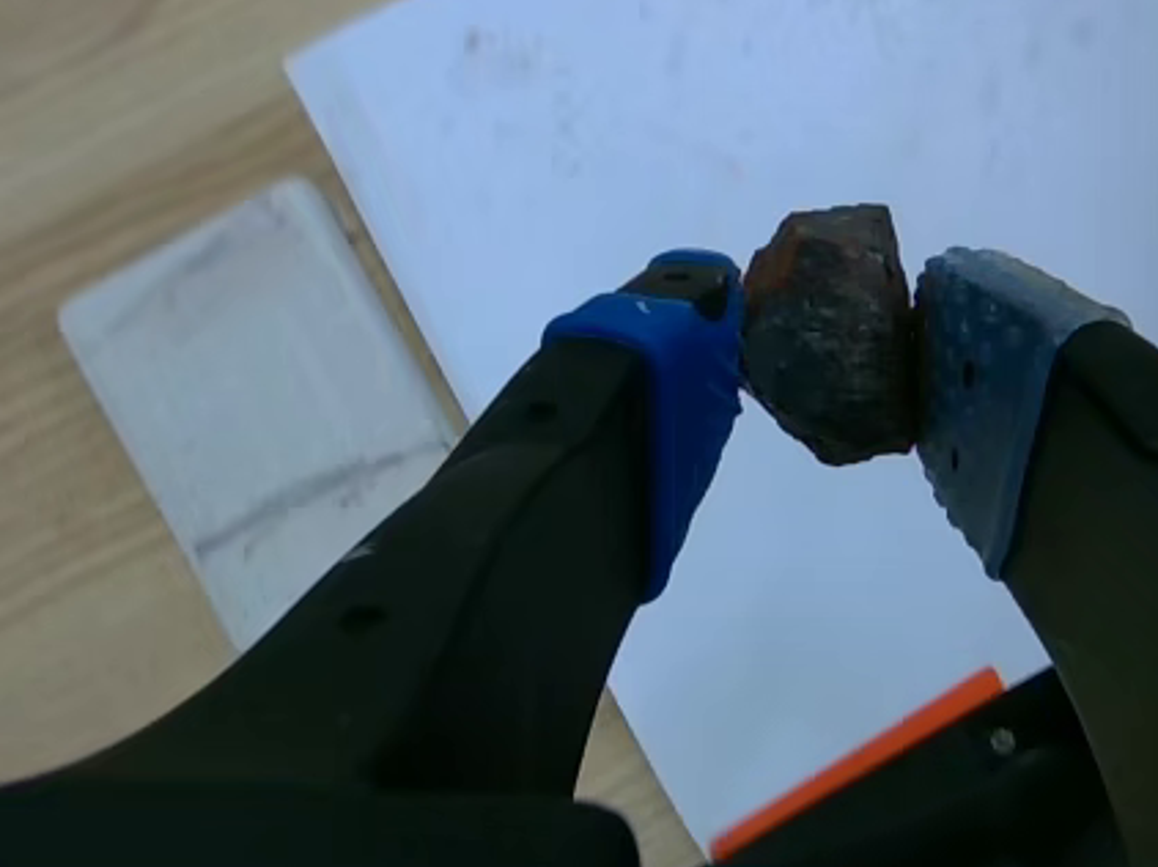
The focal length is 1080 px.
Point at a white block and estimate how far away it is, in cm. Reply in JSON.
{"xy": [262, 401], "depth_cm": 22.9}
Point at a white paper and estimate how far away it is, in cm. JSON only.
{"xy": [1060, 97], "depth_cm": 25.8}
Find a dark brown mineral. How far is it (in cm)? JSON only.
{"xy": [832, 336], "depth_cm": 13.2}
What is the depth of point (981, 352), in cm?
11.9
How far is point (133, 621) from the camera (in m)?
0.24
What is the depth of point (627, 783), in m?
0.24
